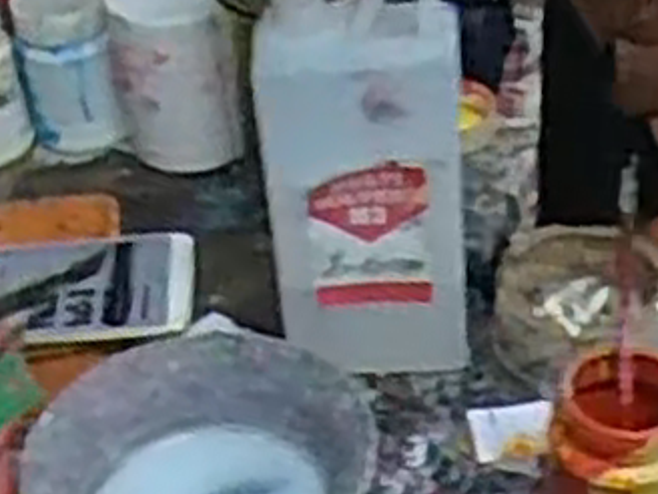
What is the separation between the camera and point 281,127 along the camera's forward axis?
0.70 m

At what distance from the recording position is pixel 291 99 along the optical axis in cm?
68.7

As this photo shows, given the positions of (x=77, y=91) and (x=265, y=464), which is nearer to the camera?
(x=265, y=464)

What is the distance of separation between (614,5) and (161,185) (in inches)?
41.11

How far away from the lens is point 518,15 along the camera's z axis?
3.509 feet

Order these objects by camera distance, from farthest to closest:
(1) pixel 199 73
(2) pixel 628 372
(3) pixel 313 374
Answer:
(1) pixel 199 73, (3) pixel 313 374, (2) pixel 628 372

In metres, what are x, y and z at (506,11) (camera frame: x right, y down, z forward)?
(0.125, -0.165, 1.066)

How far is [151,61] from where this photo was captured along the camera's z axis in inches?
36.26

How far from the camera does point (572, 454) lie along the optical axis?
64.7cm

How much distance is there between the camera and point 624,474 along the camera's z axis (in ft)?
2.10

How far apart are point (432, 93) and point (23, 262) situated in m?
0.24

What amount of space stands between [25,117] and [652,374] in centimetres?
47.8

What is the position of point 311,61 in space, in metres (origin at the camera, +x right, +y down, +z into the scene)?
(-0.007, -0.083, 0.681)

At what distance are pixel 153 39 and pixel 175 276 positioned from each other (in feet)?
0.56

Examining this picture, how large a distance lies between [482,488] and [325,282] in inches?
5.14

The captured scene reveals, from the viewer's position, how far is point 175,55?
35.96 inches

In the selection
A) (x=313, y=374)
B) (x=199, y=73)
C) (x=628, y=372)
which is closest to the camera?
(x=628, y=372)

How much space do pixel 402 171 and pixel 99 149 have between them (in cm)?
32.9

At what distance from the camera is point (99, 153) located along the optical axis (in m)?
1.00

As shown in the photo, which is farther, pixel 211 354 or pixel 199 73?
pixel 199 73

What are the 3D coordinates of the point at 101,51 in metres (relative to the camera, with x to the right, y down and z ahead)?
(-0.139, -0.120, 0.945)

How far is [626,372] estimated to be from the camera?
67.1 centimetres
